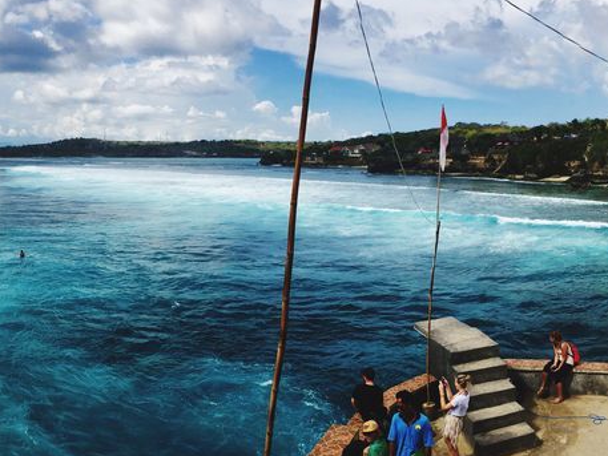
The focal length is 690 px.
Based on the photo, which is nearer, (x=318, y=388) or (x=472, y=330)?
(x=472, y=330)

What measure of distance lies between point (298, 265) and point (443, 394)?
21830 millimetres

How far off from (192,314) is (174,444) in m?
9.81

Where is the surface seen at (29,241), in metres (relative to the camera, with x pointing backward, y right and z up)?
(-38.31, -16.20, -0.78)

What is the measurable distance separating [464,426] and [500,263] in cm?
2452

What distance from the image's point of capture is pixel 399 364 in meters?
18.8

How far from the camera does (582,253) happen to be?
128 ft

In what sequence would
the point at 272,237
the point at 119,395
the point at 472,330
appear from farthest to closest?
the point at 272,237 > the point at 119,395 > the point at 472,330

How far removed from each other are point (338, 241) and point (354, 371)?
23.9m

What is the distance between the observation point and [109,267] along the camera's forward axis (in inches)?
1219

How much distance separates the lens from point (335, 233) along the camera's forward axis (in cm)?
4562

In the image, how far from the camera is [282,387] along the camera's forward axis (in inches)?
657

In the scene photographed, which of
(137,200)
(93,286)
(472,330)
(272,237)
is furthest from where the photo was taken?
(137,200)

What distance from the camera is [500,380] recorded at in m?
12.2

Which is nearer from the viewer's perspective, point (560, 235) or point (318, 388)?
point (318, 388)

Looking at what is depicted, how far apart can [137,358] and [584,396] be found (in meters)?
10.4

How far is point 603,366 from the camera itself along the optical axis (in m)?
13.7

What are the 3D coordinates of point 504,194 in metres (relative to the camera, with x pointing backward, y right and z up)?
(-87.35, 21.91, 3.79)

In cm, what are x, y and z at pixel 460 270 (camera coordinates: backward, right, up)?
(-3340, 660, -193)

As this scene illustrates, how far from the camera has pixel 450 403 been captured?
1098 cm

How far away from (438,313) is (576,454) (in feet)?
44.0

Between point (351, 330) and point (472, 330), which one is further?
point (351, 330)

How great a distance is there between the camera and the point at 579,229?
50.1 m
